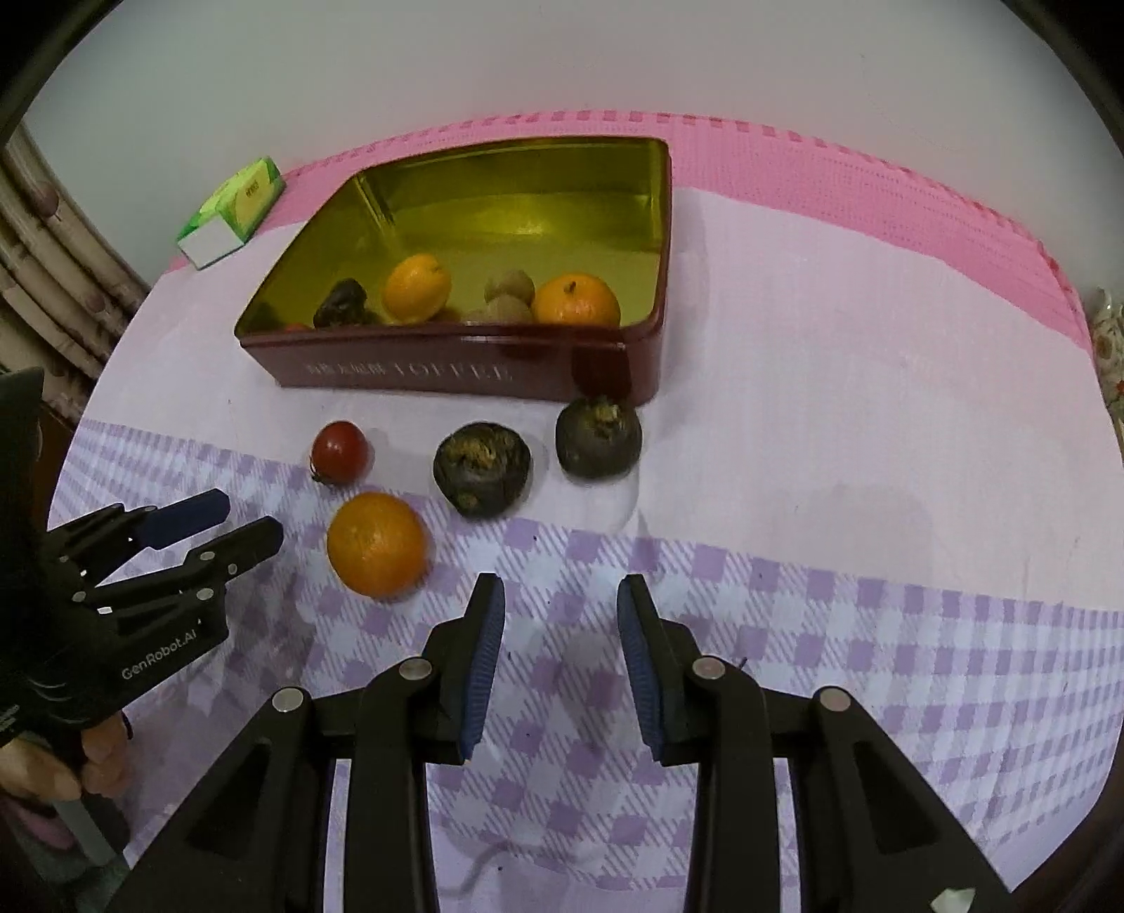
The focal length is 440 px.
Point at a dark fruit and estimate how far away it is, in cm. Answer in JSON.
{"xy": [482, 467], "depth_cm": 16.1}
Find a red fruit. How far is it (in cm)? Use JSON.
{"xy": [341, 451], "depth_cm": 17.8}
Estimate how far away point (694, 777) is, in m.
0.126
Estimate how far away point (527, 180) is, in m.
0.252
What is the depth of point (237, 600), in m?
0.179
